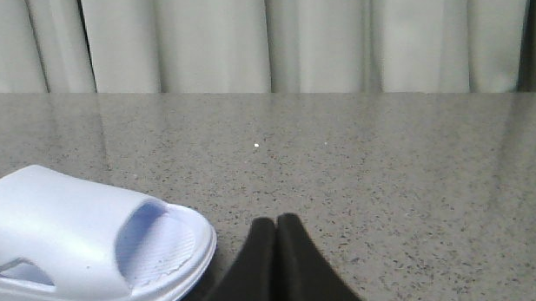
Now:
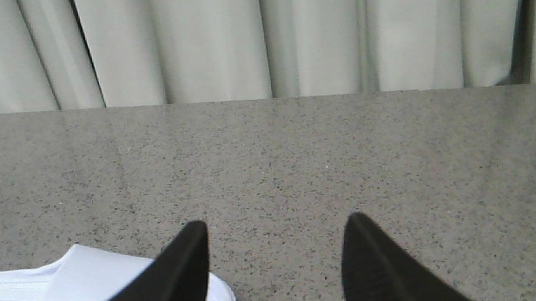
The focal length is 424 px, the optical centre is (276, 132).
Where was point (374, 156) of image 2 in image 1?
[377, 139]
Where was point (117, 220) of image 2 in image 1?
[91, 176]
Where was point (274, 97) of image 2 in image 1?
[274, 92]
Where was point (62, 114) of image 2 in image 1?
[50, 96]
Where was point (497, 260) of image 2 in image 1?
[516, 225]
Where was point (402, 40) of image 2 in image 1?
[407, 39]
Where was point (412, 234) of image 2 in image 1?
[418, 200]
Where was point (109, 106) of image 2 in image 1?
[100, 91]
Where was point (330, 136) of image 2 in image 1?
[330, 122]
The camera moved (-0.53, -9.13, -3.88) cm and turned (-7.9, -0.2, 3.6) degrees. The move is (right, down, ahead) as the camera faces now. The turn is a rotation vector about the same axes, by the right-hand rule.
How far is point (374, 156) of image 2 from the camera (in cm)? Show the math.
In image 1: (377, 139)
Lens distortion: small
Corrected for the turn = (377, 139) rotated by (7.9, 0.2, -3.6) degrees = (378, 74)
Shift in y = 74 − 156 = -82 px
Pixels from centre = 74 − 132 = -58 px
Depth = (focal length × move down − pixels from centre × move ahead) ÷ shift = (424 × (-9.13) − (-58) × (-3.88)) ÷ (-82) = (-3871.12 − 225.04) ÷ (-82) = -4096.16 ÷ (-82) = 50.0 cm
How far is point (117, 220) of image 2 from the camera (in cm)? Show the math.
In image 1: (91, 176)
Lens distortion: small
Corrected for the turn = (91, 176) rotated by (7.9, 0.2, -3.6) degrees = (95, 129)
Shift in y = 129 − 220 = -91 px
Pixels from centre = 129 − 132 = -3 px
Depth = (focal length × move down − pixels from centre × move ahead) ÷ shift = (424 × (-9.13) − (-3) × (-3.88)) ÷ (-91) = (-3871.12 − 11.64) ÷ (-91) = -3882.76 ÷ (-91) = 42.7 cm
